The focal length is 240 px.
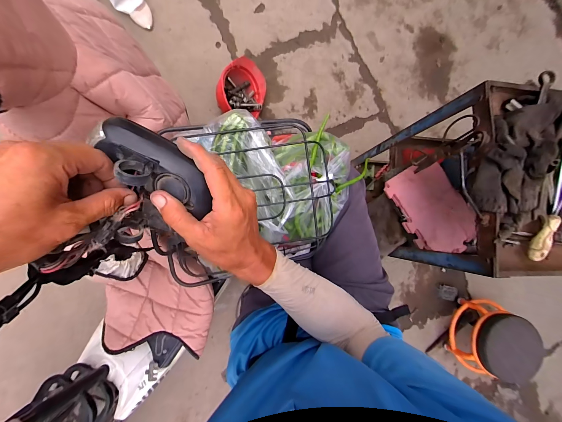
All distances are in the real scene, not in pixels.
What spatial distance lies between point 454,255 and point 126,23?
1.561m

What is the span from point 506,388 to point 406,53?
5.597ft

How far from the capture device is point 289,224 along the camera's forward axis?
448 mm

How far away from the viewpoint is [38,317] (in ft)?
3.012

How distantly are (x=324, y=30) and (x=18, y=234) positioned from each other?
4.894 ft

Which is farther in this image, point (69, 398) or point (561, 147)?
point (69, 398)

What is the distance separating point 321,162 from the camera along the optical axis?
424 mm

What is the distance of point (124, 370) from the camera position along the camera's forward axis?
69.6 cm

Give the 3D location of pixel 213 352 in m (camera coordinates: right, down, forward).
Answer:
(-0.289, 0.607, 1.048)

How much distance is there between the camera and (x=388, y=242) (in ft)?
2.599

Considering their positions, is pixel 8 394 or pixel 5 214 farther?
pixel 8 394

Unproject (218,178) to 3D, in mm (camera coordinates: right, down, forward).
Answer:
(-61, -32, 242)

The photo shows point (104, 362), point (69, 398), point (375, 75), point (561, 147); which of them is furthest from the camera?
point (375, 75)

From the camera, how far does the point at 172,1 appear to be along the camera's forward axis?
3.798 feet

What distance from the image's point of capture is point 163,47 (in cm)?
115.2

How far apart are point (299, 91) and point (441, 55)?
0.817 metres

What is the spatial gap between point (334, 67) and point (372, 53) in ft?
0.722

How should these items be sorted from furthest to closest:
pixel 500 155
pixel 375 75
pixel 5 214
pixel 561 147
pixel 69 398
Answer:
pixel 375 75
pixel 69 398
pixel 561 147
pixel 500 155
pixel 5 214

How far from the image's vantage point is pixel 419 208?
2.363 ft

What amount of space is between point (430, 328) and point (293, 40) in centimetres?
157.8

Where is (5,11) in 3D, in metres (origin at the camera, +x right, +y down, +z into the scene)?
(-0.269, -0.195, 0.239)

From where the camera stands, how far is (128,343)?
720mm

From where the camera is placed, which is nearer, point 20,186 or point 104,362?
point 20,186
